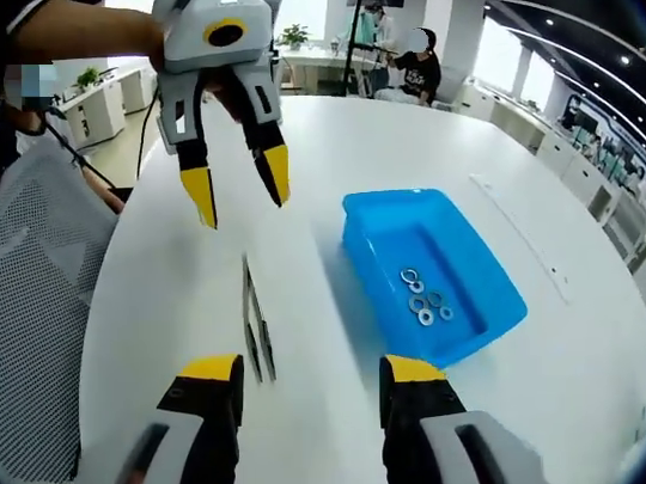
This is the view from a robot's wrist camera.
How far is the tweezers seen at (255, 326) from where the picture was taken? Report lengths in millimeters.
187
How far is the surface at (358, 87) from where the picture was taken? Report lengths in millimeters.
2067
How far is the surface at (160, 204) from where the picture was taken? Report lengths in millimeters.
274
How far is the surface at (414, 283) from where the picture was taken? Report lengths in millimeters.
229
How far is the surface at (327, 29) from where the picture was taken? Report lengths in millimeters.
2327
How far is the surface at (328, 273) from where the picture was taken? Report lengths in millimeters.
232
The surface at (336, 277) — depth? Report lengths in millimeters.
229
